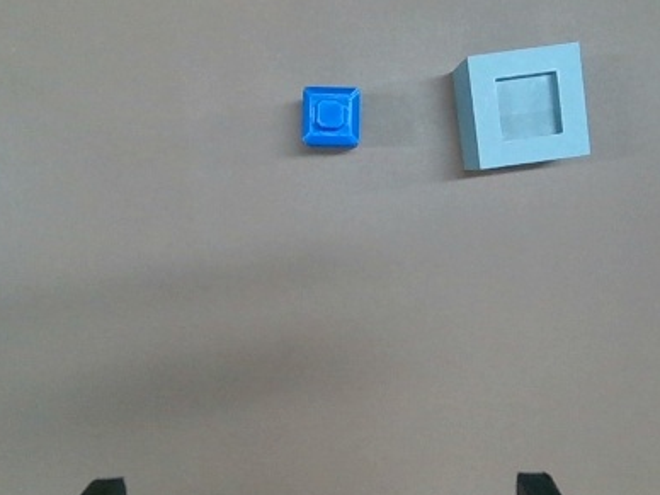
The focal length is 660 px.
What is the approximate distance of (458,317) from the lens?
0.611 metres

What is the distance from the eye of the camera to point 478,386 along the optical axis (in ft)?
2.018

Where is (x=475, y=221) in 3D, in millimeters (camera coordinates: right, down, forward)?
(135, -24, 602)

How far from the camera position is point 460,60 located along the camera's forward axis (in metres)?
0.589

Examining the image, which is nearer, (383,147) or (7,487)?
(383,147)

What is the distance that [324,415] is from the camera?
0.623m

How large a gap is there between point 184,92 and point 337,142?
0.159 m

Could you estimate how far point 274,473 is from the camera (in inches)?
24.78

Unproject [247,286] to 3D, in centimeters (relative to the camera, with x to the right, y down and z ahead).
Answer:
(-7.6, 3.6, 61.6)

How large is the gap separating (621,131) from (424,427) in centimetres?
33.3

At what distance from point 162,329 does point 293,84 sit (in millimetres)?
257

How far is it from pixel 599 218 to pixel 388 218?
19.7 cm

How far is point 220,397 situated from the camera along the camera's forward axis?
625 mm

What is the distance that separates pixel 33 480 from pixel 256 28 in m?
0.474

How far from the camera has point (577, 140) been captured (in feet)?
1.691

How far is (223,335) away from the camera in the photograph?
621 mm

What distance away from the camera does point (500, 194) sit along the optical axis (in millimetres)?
598

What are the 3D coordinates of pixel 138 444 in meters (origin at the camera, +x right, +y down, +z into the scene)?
(-0.180, 0.187, 0.631)

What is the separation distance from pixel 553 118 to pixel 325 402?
32.8 cm

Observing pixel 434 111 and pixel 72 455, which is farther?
pixel 72 455

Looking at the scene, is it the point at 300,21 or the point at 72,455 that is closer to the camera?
the point at 300,21
